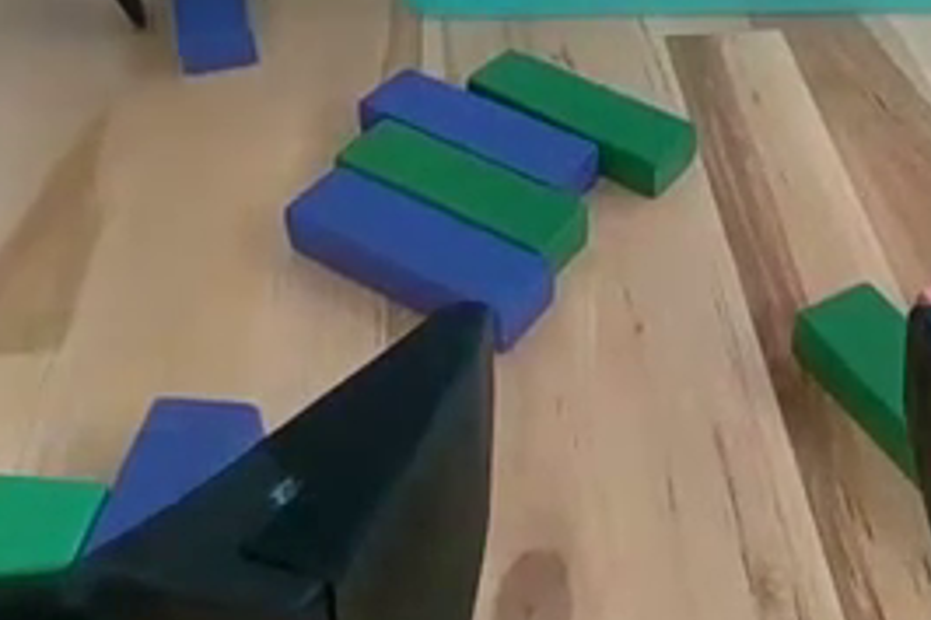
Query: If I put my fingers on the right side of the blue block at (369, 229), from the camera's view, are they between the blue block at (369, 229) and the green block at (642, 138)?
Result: yes
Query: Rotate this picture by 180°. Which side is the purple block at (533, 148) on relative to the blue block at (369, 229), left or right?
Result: left
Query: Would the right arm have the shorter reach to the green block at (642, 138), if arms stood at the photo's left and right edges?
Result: yes
